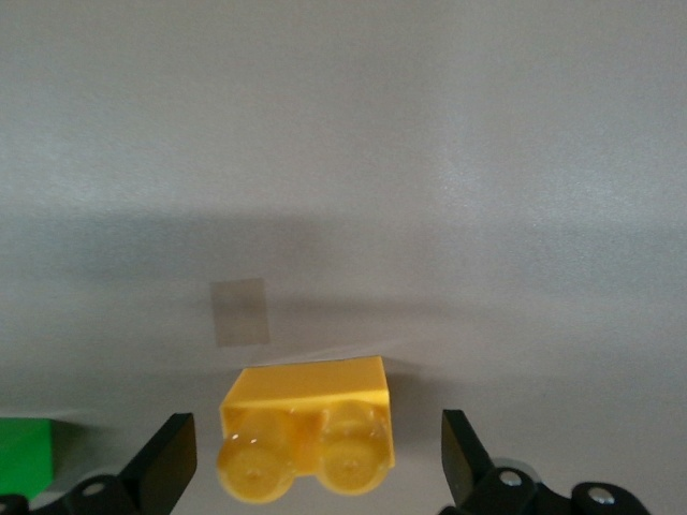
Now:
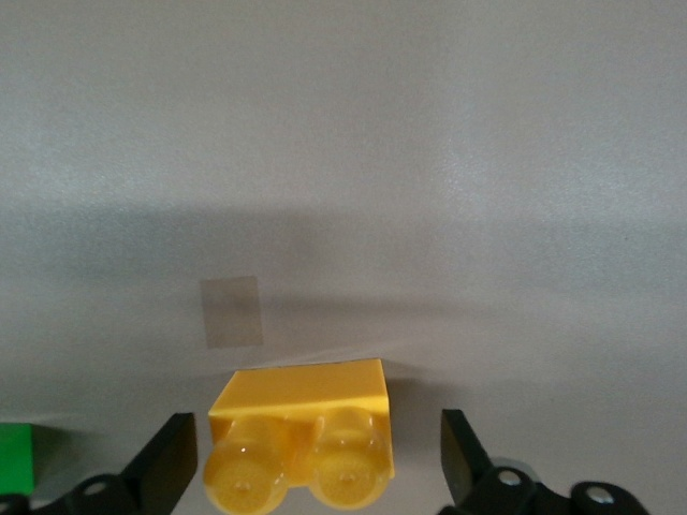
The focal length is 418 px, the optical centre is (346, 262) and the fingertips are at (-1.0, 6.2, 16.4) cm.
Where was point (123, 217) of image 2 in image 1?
[138, 223]
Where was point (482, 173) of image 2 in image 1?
[476, 180]
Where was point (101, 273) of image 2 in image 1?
[117, 276]
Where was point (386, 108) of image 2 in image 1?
[386, 120]
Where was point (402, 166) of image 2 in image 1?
[400, 174]
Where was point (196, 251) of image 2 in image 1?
[207, 255]
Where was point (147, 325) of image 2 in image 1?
[160, 325]
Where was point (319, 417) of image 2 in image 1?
[323, 410]
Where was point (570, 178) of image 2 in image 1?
[559, 185]
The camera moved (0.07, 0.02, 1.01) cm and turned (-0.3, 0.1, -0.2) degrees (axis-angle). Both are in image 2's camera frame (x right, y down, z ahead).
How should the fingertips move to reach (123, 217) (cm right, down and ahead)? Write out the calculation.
Match in image 1: (138, 223)
Lens distortion: small
Corrected for the turn = (138, 223) rotated by (0.3, -0.1, 0.2) degrees = (137, 220)
Shift in x = 137 - 123 = 14 px
Pixels from centre = 137 - 346 = -209 px
Depth = (focal length * move right - pixels from centre * move ahead) / shift = (418 * 0.07 - (-209) * 1.01) / 14 = (29.26 - (-211.09)) / 14 = 240.35 / 14 = 17.2 cm
Right of the camera = (x - centre x) * depth / focal length = (123 - 346) * 17.2 / 418 = -9.2 cm
Down from the camera = (y - centre y) * depth / focal length = (217 - 262) * 17.2 / 418 = -1.9 cm
Offset = (right, down, depth) - fingertips = (-9.2, -1.9, 17.2) - (-1.0, 6.2, 16.4) = (-8.2, -8.1, 0.8) cm
Between the fingers? no
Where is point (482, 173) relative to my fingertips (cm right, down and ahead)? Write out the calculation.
Match in image 1: (476, 180)
Lens distortion: small
Corrected for the turn = (476, 180) rotated by (0.3, -0.1, 0.2) degrees = (476, 178)
Shift in x = 476 - 482 = -6 px, too small to triangulate
Estimated depth ~ 17.1 cm
Right of the camera = (x - centre x) * depth / focal length = (482 - 346) * 17.1 / 418 = 5.6 cm
Down from the camera = (y - centre y) * depth / focal length = (173 - 262) * 17.1 / 418 = -3.6 cm
Offset = (right, down, depth) - fingertips = (5.6, -3.6, 17.1) - (-1.0, 6.2, 16.4) = (6.6, -9.8, 0.7) cm
Between the fingers? no
